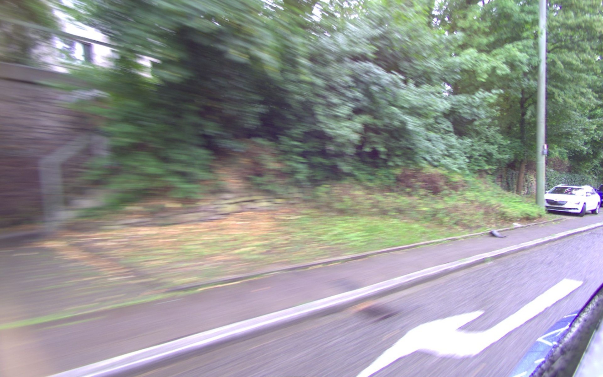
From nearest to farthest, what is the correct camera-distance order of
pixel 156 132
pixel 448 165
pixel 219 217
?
pixel 156 132 → pixel 219 217 → pixel 448 165

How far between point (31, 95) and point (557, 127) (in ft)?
67.6

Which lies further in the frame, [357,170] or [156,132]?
[357,170]

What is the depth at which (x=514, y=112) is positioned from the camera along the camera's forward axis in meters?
17.9

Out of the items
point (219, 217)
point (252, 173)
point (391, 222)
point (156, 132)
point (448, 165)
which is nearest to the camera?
point (156, 132)

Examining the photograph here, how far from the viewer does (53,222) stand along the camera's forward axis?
6.03 meters

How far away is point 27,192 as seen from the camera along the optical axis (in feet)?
22.1

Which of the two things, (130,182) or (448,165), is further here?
(448,165)

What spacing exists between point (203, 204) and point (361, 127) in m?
4.49

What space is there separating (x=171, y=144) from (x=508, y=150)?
52.4 feet

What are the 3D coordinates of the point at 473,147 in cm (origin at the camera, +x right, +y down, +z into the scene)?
(759, -156, 1345)

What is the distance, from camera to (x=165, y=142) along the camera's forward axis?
6.30 metres

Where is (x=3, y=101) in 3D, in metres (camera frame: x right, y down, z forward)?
(-6.08, -1.67, 6.45)

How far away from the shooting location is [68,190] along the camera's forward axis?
7240 mm

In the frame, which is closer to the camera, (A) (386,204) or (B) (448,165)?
(A) (386,204)

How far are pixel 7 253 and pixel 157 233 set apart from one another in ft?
7.36

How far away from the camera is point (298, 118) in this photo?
8435 mm

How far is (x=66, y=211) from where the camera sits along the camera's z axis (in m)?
6.16

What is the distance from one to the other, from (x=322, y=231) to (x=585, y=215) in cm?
1527

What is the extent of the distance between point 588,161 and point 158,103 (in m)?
35.1

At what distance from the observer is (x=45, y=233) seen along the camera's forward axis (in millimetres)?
5858

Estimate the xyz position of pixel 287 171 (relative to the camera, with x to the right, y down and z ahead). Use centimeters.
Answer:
(-27, -35, 835)

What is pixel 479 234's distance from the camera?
8.78 metres
